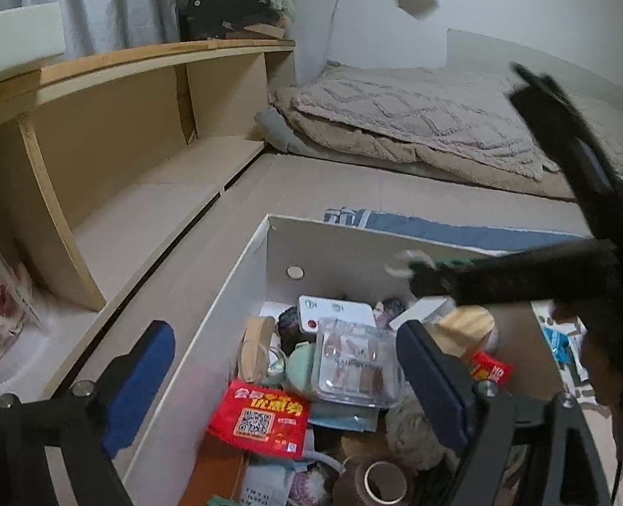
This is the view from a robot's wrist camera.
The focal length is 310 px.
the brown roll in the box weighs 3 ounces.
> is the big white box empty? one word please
no
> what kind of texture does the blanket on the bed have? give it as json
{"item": "blanket on the bed", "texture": "raised, quilted-looking pattern"}
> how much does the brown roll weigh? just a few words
3 ounces
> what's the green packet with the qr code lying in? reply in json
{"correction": "the packet with the qr code is red, not green", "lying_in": "open white box"}
> Which one is deeper in the image, the QR code seen at [258, 418] or the spot seen at [468, 332]?
the spot seen at [468, 332]
